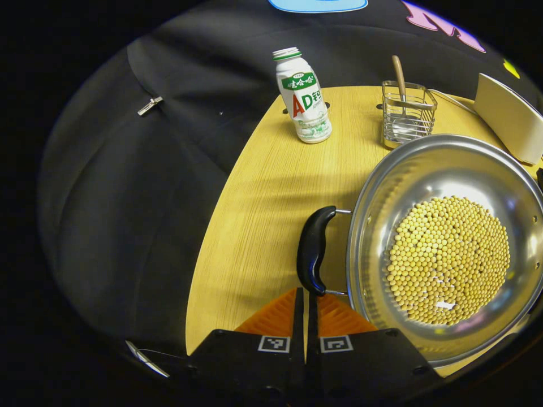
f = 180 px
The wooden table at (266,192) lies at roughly 10.5 in from the camera.
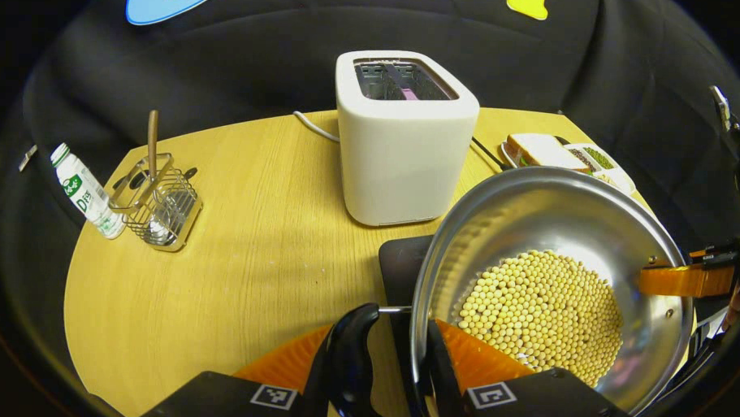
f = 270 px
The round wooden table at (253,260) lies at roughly 10.9 in from the camera.
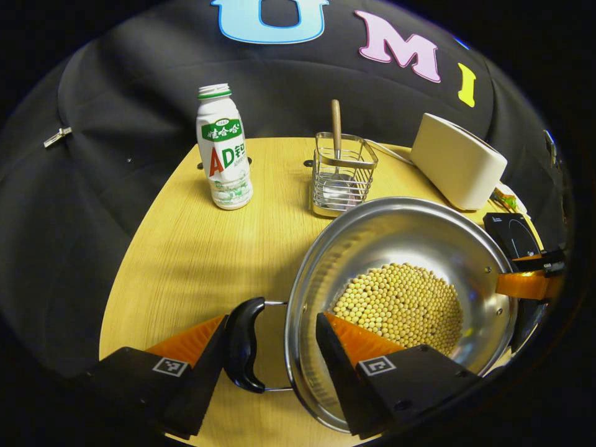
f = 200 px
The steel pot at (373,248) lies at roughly 8.2 in from the camera.
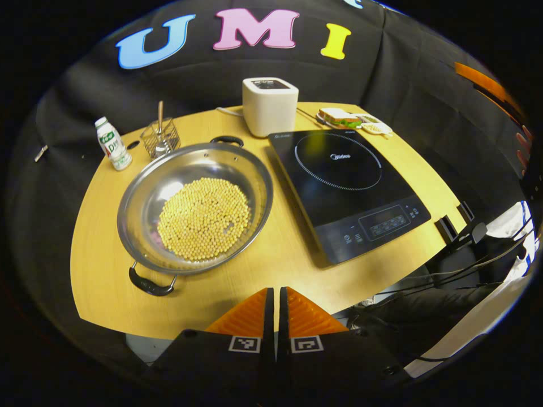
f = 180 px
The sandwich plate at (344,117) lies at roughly 19.2 in from the camera.
